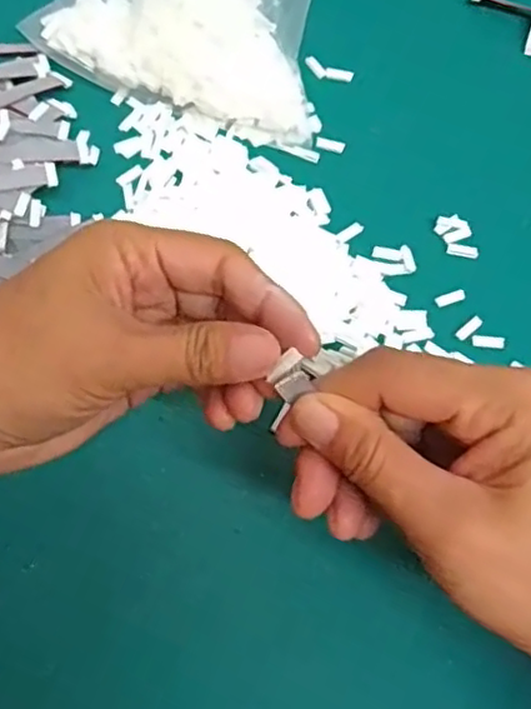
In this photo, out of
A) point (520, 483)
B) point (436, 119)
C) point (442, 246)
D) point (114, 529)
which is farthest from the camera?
point (436, 119)

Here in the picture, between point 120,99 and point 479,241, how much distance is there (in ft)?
0.63

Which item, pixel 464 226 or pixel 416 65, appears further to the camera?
pixel 416 65

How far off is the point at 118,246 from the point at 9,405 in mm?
61

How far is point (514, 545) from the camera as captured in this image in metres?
0.20

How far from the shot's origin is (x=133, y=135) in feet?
1.13

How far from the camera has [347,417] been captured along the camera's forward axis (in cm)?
21.8

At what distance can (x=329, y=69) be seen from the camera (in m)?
0.37

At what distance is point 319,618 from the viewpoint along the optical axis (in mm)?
298

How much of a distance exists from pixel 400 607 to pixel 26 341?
0.18 m

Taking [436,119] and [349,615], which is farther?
[436,119]

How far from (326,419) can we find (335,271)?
117 mm

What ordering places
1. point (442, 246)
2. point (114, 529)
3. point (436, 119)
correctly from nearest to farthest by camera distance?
1. point (114, 529)
2. point (442, 246)
3. point (436, 119)

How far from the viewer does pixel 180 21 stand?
34.5 centimetres

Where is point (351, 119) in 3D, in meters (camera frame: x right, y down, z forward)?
(0.045, -0.123, 0.364)

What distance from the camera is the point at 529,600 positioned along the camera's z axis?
20.5 centimetres

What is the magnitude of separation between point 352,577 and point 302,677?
0.143 feet

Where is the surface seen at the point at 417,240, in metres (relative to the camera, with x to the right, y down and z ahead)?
(0.072, -0.055, 0.339)

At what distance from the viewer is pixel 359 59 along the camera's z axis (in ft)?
1.24

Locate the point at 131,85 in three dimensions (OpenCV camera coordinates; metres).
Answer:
(-0.068, -0.136, 0.344)

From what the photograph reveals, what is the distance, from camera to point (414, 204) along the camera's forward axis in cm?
34.8

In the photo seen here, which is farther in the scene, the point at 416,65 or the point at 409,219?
the point at 416,65

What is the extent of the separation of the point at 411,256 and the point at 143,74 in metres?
0.16
